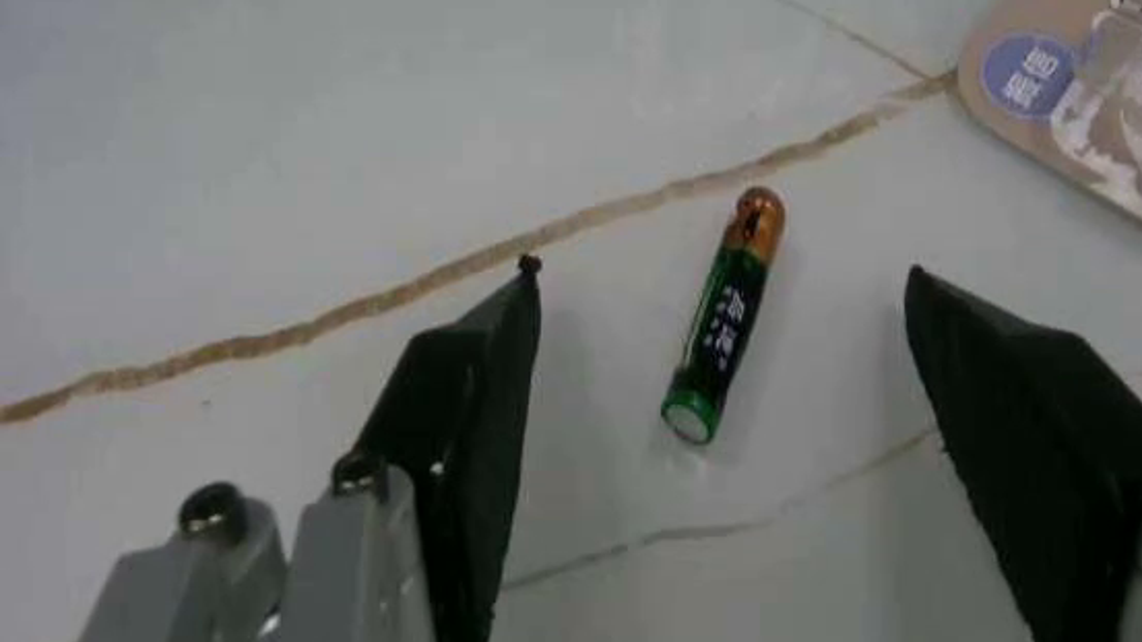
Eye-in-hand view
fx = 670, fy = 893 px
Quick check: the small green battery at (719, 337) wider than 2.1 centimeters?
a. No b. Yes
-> a.
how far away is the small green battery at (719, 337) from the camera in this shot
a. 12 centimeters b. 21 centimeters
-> a.
